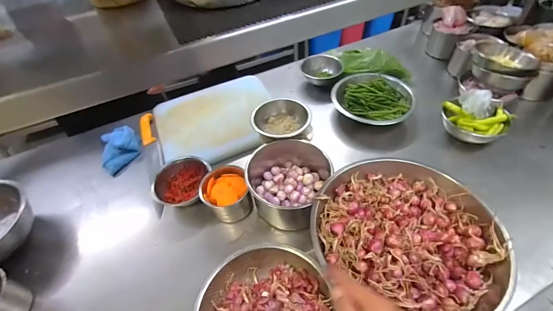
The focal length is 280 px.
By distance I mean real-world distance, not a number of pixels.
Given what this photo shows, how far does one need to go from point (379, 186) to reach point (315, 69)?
23.36 inches

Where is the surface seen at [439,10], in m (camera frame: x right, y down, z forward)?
(0.694, -0.617, 1.187)

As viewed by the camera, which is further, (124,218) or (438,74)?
(438,74)

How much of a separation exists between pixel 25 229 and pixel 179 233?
1.169ft

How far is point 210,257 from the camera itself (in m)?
0.690

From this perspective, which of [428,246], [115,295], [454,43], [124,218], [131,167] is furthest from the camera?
[454,43]

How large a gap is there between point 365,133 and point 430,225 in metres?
0.367

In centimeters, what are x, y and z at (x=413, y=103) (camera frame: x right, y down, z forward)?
(42.4, -16.2, 86.4)

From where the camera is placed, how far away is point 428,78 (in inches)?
46.86

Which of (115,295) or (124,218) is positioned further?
(124,218)

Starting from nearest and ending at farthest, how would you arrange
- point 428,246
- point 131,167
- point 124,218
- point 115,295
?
point 428,246
point 115,295
point 124,218
point 131,167

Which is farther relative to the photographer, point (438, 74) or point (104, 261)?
point (438, 74)

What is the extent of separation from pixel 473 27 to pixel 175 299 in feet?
4.450

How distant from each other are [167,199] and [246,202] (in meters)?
0.221

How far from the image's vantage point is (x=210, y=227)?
724mm

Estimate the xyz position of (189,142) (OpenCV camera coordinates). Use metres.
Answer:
(-0.282, -0.044, 0.901)

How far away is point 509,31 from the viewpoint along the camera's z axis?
1040 millimetres

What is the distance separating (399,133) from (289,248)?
55.7 cm

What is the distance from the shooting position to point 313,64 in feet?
3.428

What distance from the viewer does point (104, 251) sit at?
27.14 inches

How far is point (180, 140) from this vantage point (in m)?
0.888

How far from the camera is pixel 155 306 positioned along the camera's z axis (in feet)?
1.987

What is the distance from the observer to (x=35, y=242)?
2.411 ft
